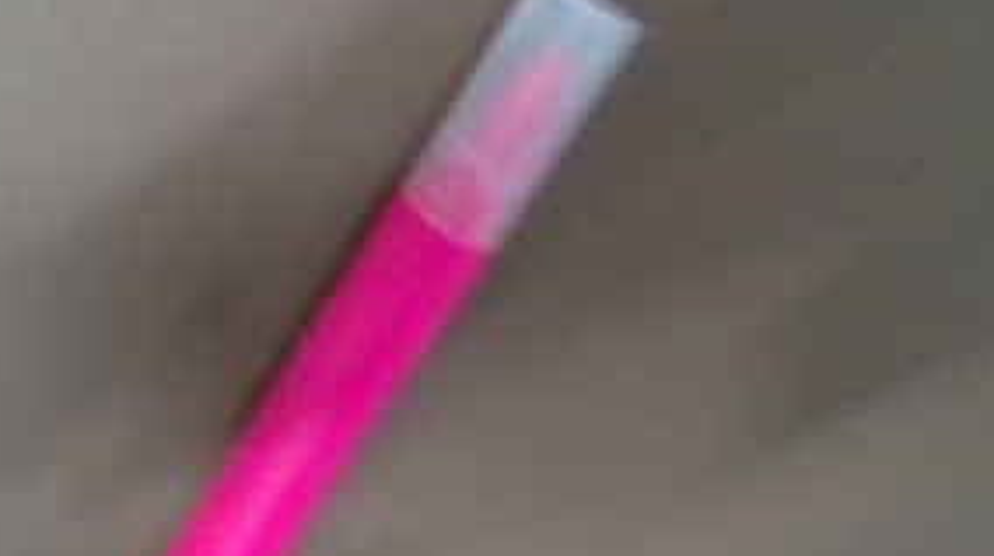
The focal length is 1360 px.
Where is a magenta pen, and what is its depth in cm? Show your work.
Pixel: (558, 47)
Endpoints: (305, 328), (398, 390)
Size in pixels = √((398 - 305)² + (390 - 328)²) = 112 px
Real size ≈ 1.6 cm
Depth = focal length × real size / size in pixels = 1360 × 1.6 / 112 = 19.4 cm
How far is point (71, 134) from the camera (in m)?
0.188
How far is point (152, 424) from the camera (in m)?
0.204
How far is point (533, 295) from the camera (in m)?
0.197
